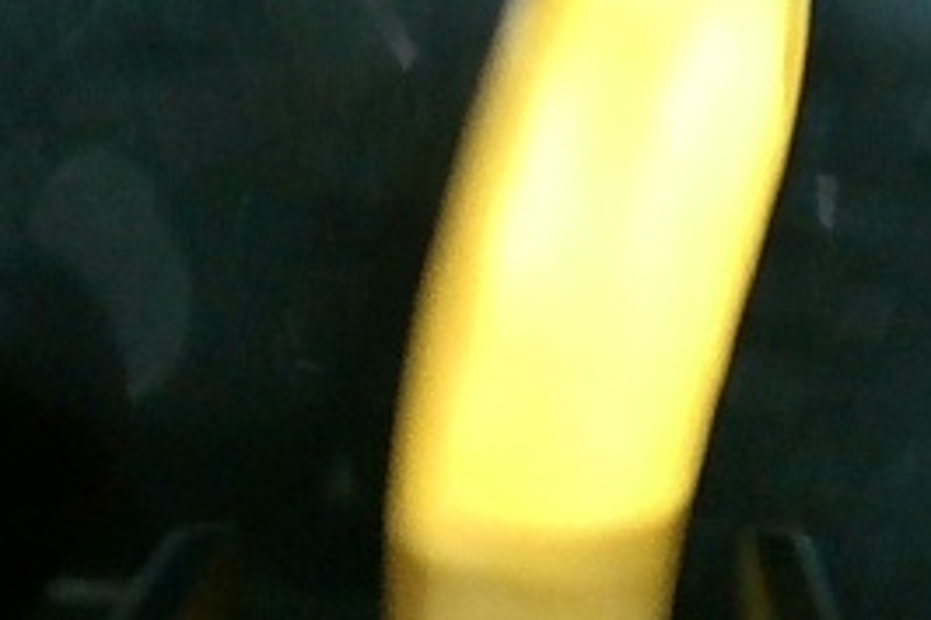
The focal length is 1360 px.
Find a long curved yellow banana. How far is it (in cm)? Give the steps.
Location: (582, 394)
Endpoints: (408, 350), (721, 382)
Size in pixels = sqrt((721 - 408)**2 + (382 - 350)**2) = 315 px
Physical size ~ 3.6 cm
Depth = focal length * physical size / size in pixels = 1360 * 3.6 / 315 = 15.5 cm
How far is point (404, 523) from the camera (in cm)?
15.7
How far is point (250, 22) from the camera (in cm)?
18.6
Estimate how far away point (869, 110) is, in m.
0.187
